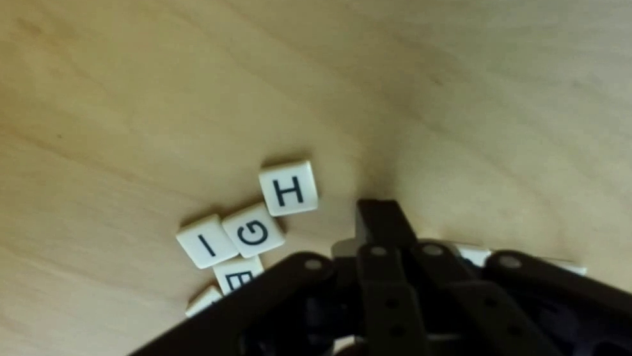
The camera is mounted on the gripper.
Quick check: how far is pixel column 522, row 354 from pixel column 325, row 195?
Options: 14.7 in | 6.1 in | 3.9 in | 9.4 in
3.9 in
Let me know the depth of pixel column 522, row 354.
Options: 0.7 in | 3.3 in | 1.6 in
3.3 in
From where this photo was taken, how far away is pixel column 173, row 80?
Options: 3.1 in | 6.0 in
6.0 in
